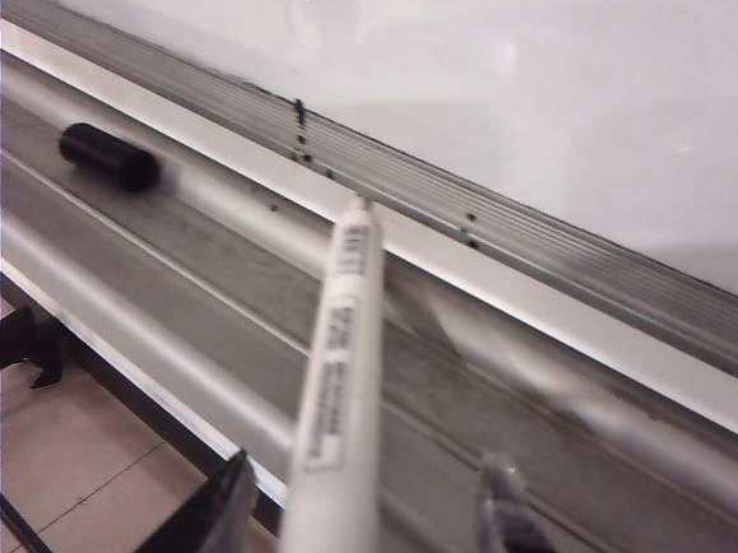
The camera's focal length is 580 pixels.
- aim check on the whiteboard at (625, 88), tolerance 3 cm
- no
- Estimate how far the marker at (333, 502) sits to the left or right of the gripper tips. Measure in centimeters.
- About 0.4 cm to the left, I think.
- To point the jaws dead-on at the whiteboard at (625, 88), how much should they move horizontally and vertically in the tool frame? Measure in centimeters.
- Go 5.2 cm to the right and 4.6 cm up.
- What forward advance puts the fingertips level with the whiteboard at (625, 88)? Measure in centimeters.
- That'd be 6.0 cm.
